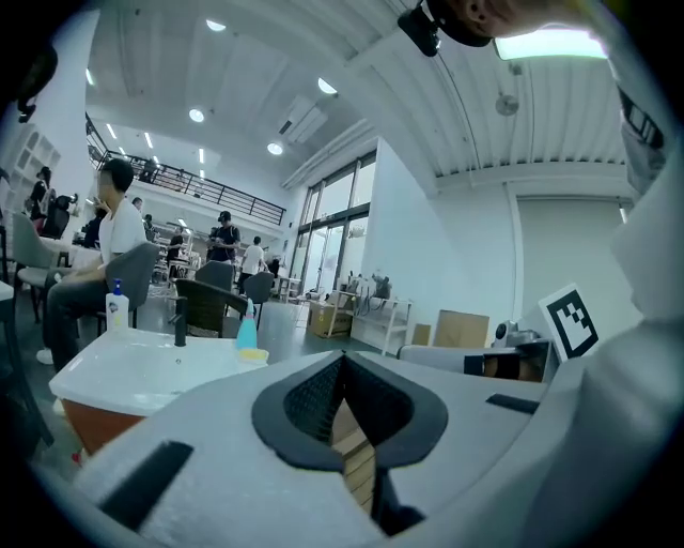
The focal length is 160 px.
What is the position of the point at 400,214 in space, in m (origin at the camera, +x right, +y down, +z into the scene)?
(0.981, -0.924, 2.519)

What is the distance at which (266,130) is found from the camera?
392.8 centimetres

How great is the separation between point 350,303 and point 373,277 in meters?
0.690

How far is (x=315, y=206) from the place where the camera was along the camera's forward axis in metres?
5.198

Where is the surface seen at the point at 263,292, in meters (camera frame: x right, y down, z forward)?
(-0.990, 0.290, 1.920)

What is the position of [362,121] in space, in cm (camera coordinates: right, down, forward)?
(52.4, -363.1, 309.1)

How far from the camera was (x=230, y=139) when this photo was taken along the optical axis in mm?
4331

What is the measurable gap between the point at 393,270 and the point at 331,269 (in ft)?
6.104

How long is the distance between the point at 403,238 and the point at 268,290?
2119mm

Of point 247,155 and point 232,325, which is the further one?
point 247,155

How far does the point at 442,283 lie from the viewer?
6.153 ft

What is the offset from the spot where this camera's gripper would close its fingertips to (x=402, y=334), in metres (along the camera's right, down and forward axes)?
(0.771, 0.772, 1.796)

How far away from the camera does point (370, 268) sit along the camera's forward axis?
276.8cm

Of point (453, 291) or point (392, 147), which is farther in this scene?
point (453, 291)

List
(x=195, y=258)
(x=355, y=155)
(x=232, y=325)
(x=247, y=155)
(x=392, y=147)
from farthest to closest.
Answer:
(x=247, y=155)
(x=355, y=155)
(x=195, y=258)
(x=392, y=147)
(x=232, y=325)

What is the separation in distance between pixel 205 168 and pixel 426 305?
756.8 cm

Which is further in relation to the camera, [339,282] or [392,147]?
[339,282]

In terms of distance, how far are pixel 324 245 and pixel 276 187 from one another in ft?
12.643

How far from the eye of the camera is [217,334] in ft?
2.402

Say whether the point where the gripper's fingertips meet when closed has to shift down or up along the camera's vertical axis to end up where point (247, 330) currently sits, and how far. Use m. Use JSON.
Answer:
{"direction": "down", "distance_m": 0.182}

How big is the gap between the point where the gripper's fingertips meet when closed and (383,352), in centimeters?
177.7

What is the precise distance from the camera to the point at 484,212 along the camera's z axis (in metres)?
1.591

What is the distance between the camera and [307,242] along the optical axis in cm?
509.9

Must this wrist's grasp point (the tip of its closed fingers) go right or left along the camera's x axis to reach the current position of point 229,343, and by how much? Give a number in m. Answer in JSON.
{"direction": "left", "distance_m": 0.469}

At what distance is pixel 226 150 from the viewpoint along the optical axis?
4.402m

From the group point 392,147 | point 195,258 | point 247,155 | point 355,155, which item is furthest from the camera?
point 247,155

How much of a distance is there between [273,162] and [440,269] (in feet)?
22.997
